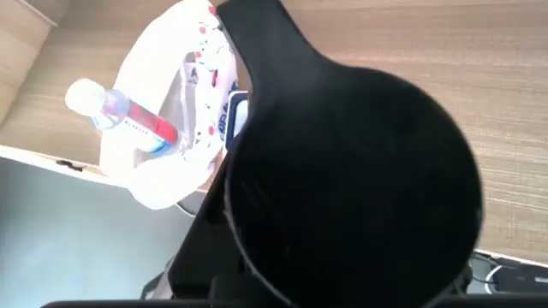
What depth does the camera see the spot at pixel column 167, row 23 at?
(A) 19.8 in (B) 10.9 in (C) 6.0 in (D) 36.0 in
A
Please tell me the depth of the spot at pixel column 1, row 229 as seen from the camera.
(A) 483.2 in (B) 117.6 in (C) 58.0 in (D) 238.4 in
C
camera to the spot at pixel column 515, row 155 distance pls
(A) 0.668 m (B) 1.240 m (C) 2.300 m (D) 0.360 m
D
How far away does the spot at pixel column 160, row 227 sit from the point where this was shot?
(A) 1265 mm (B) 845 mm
A
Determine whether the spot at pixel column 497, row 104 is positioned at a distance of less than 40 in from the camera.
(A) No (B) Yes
B
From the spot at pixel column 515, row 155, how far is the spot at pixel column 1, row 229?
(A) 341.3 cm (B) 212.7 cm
B
